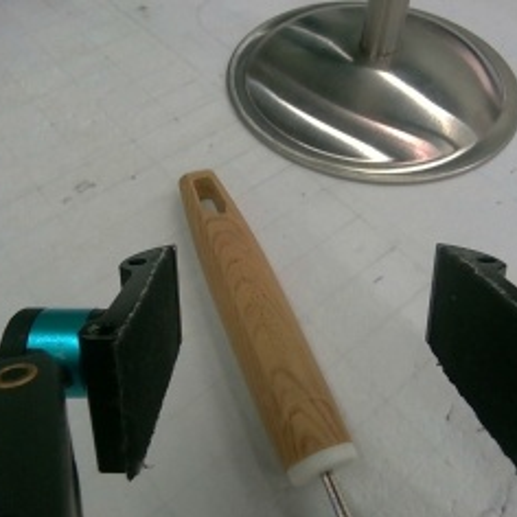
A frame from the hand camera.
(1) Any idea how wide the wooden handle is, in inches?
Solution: about 0.8 inches
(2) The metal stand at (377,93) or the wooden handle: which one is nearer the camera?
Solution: the wooden handle
